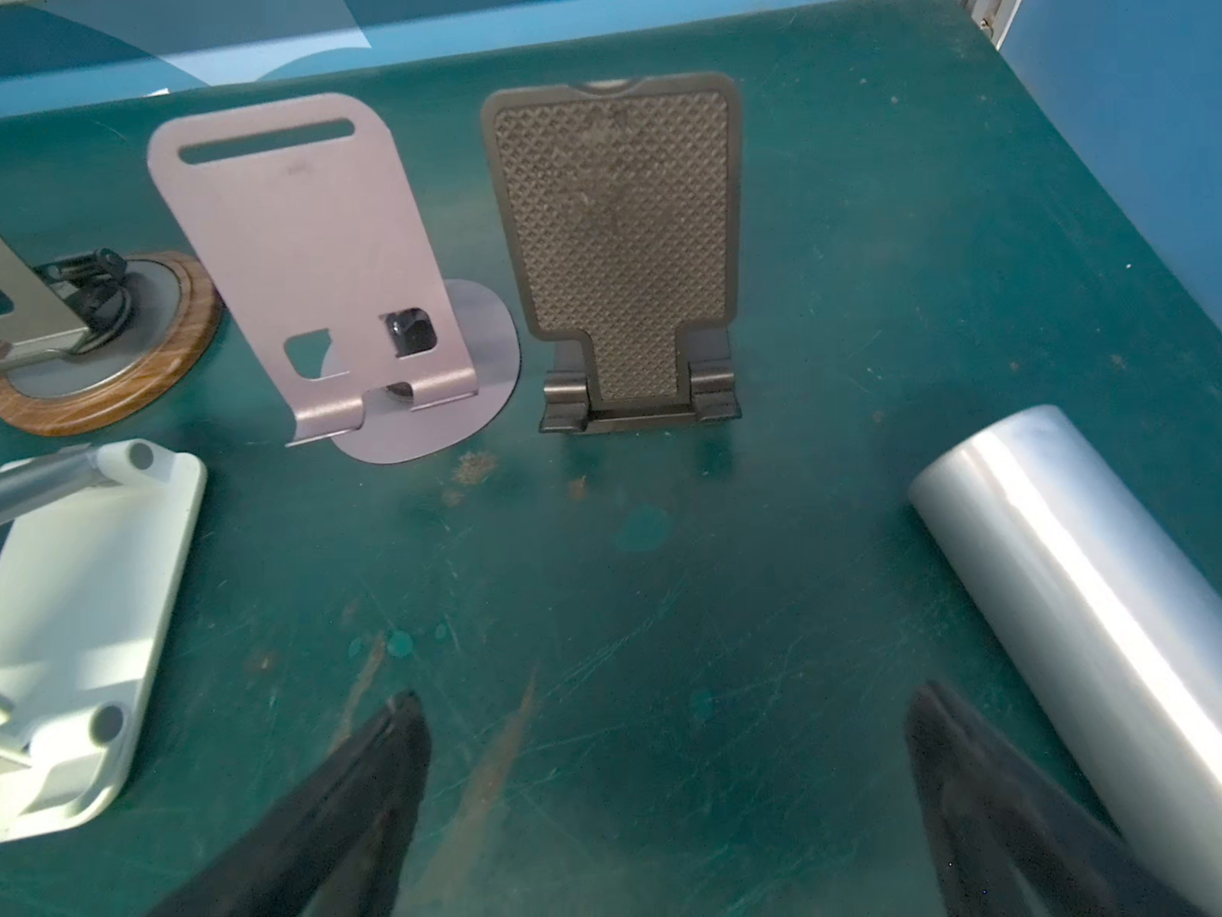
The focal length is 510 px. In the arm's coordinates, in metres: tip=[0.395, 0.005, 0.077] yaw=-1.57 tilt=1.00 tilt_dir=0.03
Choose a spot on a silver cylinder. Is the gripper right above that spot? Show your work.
Silver cylinder: pixel (1110, 635)
Spot straight below the gripper: (662, 726)
Offset right in the picture ≈ 0.109 m
Offset up in the picture ≈ 0.015 m
Picture right, in the arm's axes = (cos(yaw), sin(yaw)) = (cos(-1.57), sin(-1.57)) = (0.001, -1.000)
Picture up, in the arm's axes = (-sin(yaw), cos(yaw)) = (1.000, 0.001)
Move = offset right × picture right + offset up × picture up = 0.109 × (0.001, -1.000) + 0.015 × (1.000, 0.001) = (0.015, -0.109) m
Target = tip + move = (0.395, 0.005) + (0.015, -0.109) = (0.410, -0.104) m
Length of the move = √(0.015² + (-0.109)²) = 0.110 m
Lined up (within 0.02 m)? 0.110 ≥ 0.02, so no
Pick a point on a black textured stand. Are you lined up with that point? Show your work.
Black textured stand: pixel (617, 238)
Spot straight below the gripper: (662, 726)
Offset right in the picture ≈ -0.009 m
Offset up in the picture ≈ 0.114 m
Picture right, in the arm's axes = (cos(yaw), sin(yaw)) = (cos(-1.57), sin(-1.57)) = (0.001, -1.000)
Picture up, in the arm's axes = (-sin(yaw), cos(yaw)) = (1.000, 0.001)
Move = offset right × picture right + offset up × picture up = -0.009 × (0.001, -1.000) + 0.114 × (1.000, 0.001) = (0.114, 0.009) m
Target = tip + move = (0.395, 0.005) + (0.114, 0.009) = (0.509, 0.014) m
Length of the move = √(0.114² + 0.009²) = 0.114 m
Lined up (within 0.02 m)? 0.114 ≥ 0.02, so no
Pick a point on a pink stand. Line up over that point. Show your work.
Pink stand: pixel (300, 262)
Spot straight below the gripper: (662, 726)
Offset right in the picture ≈ -0.098 m
Offset up in the picture ≈ 0.107 m
Picture right, in the arm's axes = (cos(yaw), sin(yaw)) = (cos(-1.57), sin(-1.57)) = (0.001, -1.000)
Picture up, in the arm's axes = (-sin(yaw), cos(yaw)) = (1.000, 0.001)
Move = offset right × picture right + offset up × picture up = -0.098 × (0.001, -1.000) + 0.107 × (1.000, 0.001) = (0.107, 0.098) m
Target = tip + move = (0.395, 0.005) + (0.107, 0.098) = (0.502, 0.103) m
Length of the move = √(0.107² + 0.098²) = 0.145 m
Already lined up (within 0.02 m)? 0.145 ≥ 0.02, so no
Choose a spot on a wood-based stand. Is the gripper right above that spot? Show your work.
Wood-based stand: pixel (107, 357)
Spot straight below the gripper: (662, 726)
Offset right in the picture ≈ -0.232 m
Offset up in the picture ≈ 0.129 m
Picture right, in the arm's axes = (cos(yaw), sin(yaw)) = (cos(-1.57), sin(-1.57)) = (0.001, -1.000)
Picture up, in the arm's axes = (-sin(yaw), cos(yaw)) = (1.000, 0.001)
Move = offset right × picture right + offset up × picture up = -0.232 × (0.001, -1.000) + 0.129 × (1.000, 0.001) = (0.129, 0.232) m
Target = tip + move = (0.395, 0.005) + (0.129, 0.232) = (0.524, 0.237) m
Length of the move = √(0.129² + 0.232²) = 0.265 m
Lined up (within 0.02 m)? 0.265 ≥ 0.02, so no
